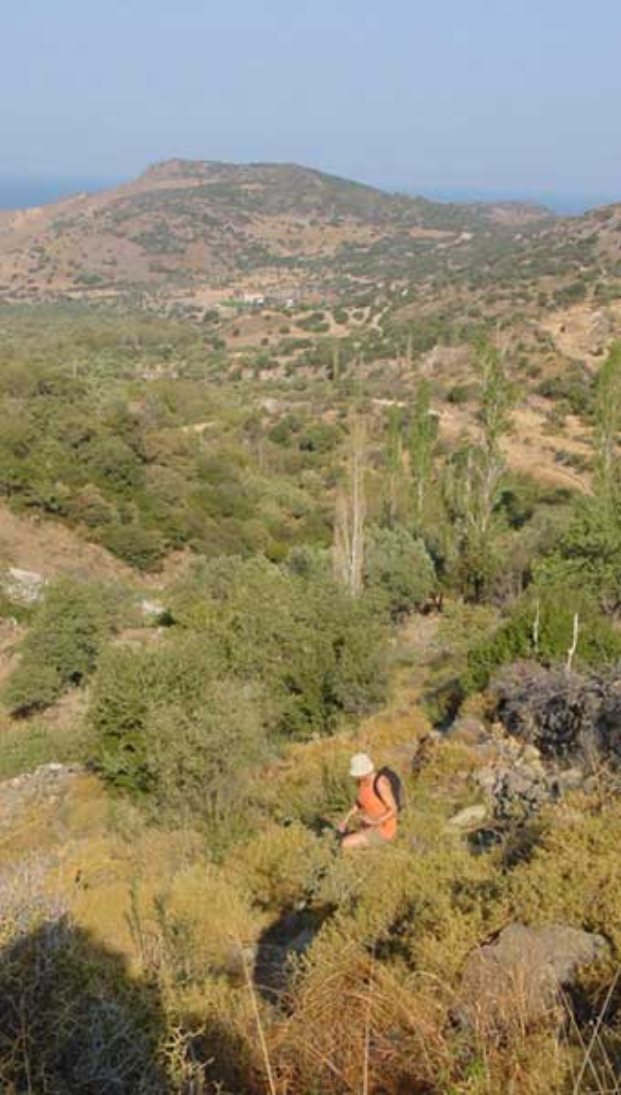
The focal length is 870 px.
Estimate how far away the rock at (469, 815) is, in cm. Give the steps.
Edges: (448, 823), (487, 813)
Real size ≈ 33.1 cm
Size in pixels = √((487 − 448)² + (823 − 813)²) = 40 px
Depth = focal length × real size / size in pixels = 870 × 33.1 / 40 = 719.9 cm
